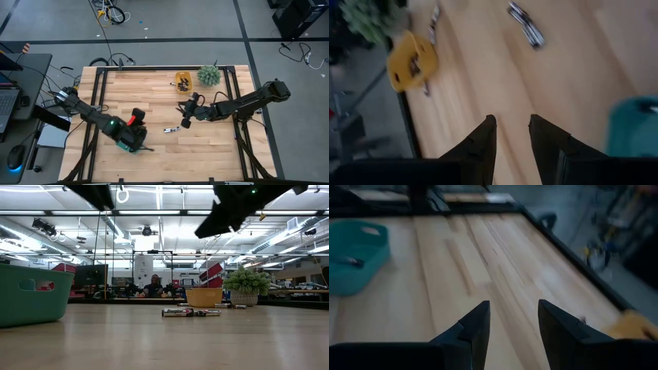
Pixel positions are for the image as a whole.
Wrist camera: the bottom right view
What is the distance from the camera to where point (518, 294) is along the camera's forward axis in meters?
0.357

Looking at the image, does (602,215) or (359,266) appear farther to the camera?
(602,215)

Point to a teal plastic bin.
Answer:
[355,254]

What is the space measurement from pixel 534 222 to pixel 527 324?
1.329ft

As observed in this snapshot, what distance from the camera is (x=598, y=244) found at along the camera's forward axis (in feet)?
6.907

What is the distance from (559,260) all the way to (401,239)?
425 millimetres

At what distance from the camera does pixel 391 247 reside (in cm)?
38.8

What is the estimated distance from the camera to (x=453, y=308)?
0.305 meters

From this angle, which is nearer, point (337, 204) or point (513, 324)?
point (513, 324)

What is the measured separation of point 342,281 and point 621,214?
3.684 m

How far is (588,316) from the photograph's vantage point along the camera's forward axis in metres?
0.349

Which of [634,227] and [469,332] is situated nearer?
[469,332]

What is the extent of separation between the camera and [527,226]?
0.588 m

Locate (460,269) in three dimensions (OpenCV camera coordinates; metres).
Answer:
(-0.079, -0.021, 0.380)

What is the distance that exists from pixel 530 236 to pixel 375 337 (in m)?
0.472

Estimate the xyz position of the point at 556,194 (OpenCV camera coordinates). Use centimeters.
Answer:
(137.9, -189.8, 375.7)

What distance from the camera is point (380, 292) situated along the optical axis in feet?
0.988

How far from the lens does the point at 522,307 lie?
33.6 cm
